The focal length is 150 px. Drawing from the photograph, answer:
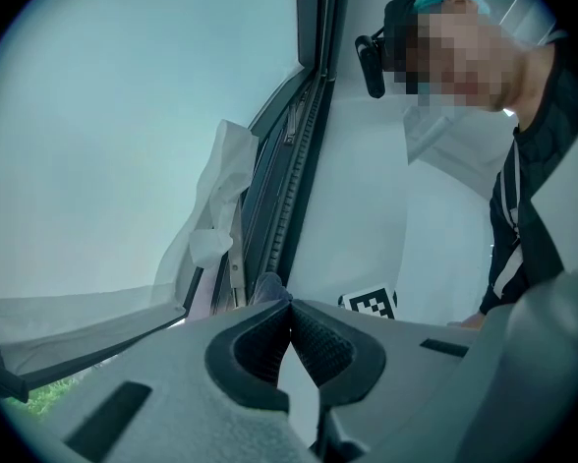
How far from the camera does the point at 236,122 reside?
0.831 ft

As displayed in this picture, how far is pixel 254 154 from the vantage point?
27.4cm

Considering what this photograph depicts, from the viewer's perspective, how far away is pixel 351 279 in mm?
307

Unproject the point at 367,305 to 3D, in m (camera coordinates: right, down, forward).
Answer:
(0.101, 0.097, 0.169)

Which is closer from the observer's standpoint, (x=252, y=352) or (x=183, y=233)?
(x=252, y=352)

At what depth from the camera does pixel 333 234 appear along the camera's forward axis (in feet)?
1.067

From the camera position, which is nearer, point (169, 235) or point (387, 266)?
point (169, 235)

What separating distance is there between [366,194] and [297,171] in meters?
0.177

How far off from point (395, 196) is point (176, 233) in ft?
1.586

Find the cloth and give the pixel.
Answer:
(271, 289)

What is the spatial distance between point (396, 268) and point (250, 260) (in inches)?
13.11

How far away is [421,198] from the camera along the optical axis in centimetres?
120.8

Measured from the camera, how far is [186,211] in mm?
224

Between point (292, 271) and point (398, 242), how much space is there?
262 mm

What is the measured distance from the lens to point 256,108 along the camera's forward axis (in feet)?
0.937

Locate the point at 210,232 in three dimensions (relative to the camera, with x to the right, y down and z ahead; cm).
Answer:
(-13.8, 0.2, 24.4)

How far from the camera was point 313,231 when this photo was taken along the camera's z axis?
0.331 metres

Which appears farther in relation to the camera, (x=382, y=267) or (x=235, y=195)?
(x=382, y=267)
